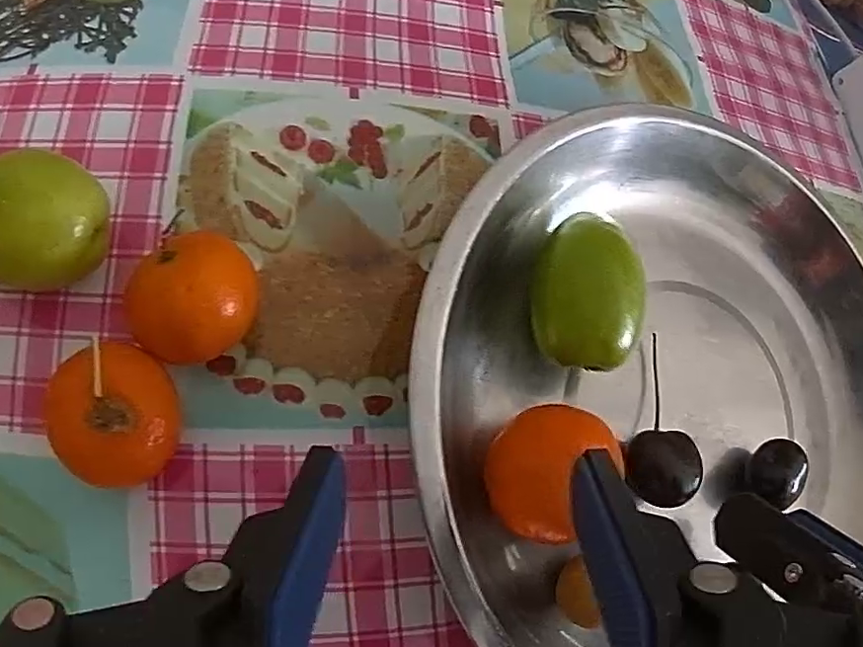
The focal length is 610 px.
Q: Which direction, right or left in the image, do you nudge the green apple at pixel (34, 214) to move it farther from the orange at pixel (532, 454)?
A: left
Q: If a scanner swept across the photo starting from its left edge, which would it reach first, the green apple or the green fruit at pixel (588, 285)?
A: the green apple
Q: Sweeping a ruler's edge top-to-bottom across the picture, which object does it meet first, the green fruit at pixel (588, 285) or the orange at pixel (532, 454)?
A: the green fruit
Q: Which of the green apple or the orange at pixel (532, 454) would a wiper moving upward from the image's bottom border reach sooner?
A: the orange
